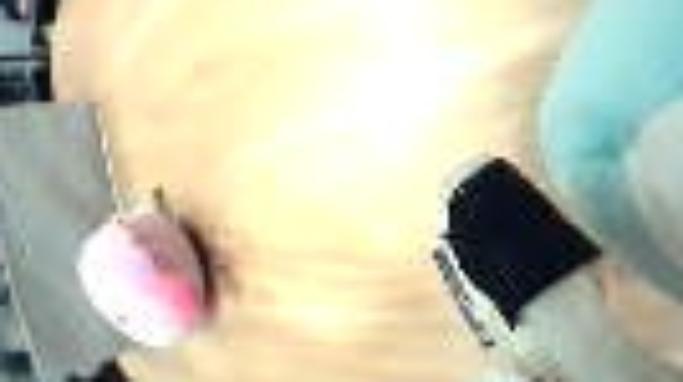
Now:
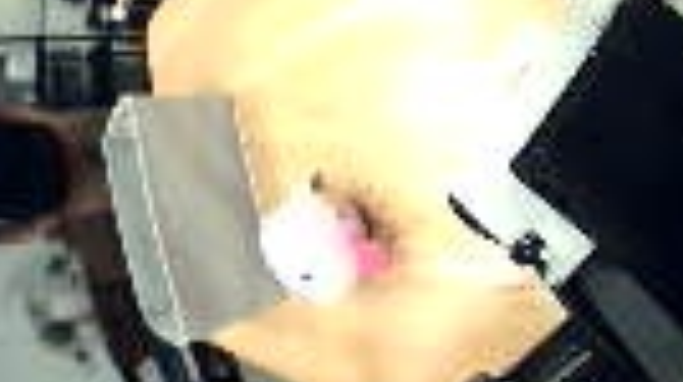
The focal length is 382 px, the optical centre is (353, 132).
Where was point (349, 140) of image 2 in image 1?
[175, 144]
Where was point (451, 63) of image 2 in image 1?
[251, 29]
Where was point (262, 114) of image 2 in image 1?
[116, 121]
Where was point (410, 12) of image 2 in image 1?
out of view
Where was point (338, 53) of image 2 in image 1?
[162, 39]
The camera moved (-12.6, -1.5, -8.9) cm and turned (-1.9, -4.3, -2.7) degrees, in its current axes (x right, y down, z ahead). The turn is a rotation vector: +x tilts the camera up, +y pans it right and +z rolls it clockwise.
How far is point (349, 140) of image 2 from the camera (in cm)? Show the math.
Same point in image 1: (175, 144)
Lens distortion: too large to triangulate
Depth ≈ 41.5 cm
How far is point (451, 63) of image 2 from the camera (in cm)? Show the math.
Same point in image 1: (251, 29)
Lens distortion: small
Corrected for the turn = (251, 29) rotated by (1.9, 4.3, 2.7) degrees = (286, 13)
Disparity in x = 286 − 451 = -165 px
Pixels from centre = 286 − 353 = -67 px
Depth = (focal length × move right − pixels from centre × move ahead) / disparity = (382 × (-12.6) − (-67) × (-8.9)) / (-165) = (-4813.2 − 596.3) / (-165) = -5409.5 / (-165) = 32.8 cm
